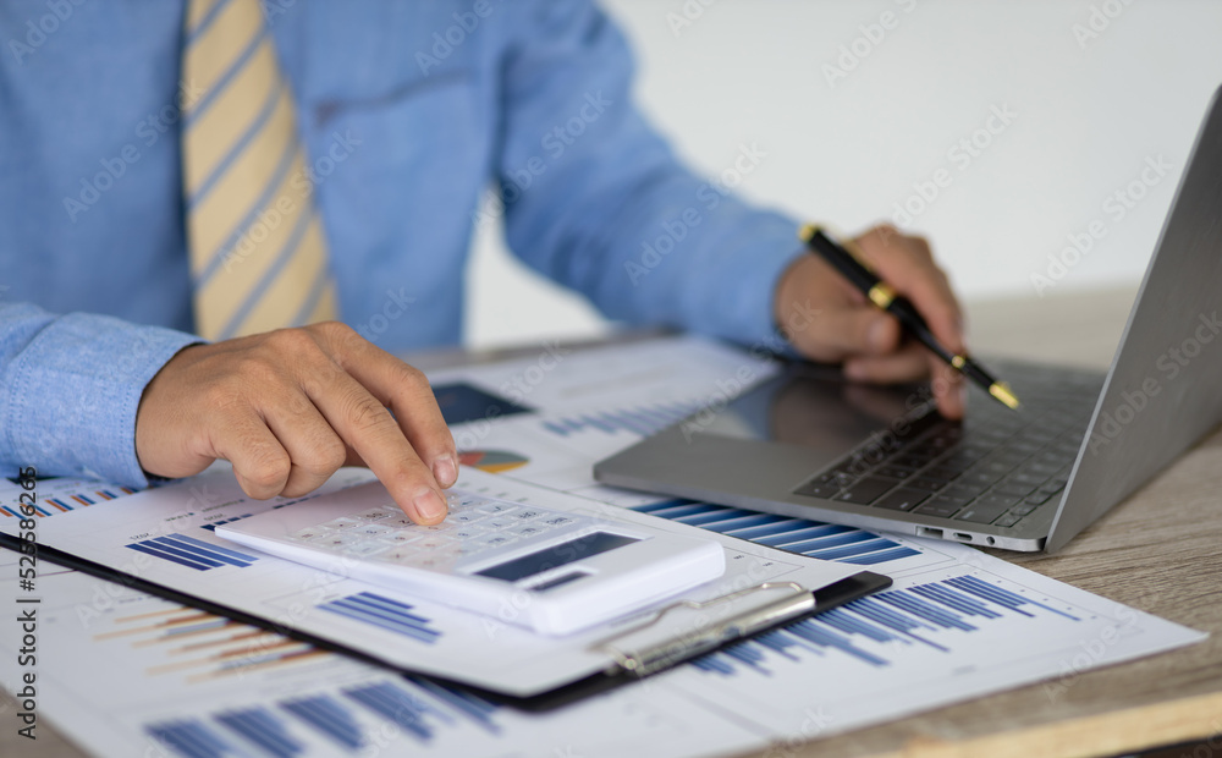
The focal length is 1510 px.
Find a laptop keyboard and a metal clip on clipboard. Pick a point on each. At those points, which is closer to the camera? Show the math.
Laptop keyboard: pixel (973, 459), depth: about 69.2 cm
Metal clip on clipboard: pixel (705, 626), depth: about 50.3 cm
Depths: 50.3 < 69.2
Answer: metal clip on clipboard
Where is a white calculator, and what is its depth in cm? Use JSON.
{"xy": [490, 555], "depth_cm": 53.8}
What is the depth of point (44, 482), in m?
0.669
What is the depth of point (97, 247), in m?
0.994
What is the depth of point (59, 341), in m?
0.667
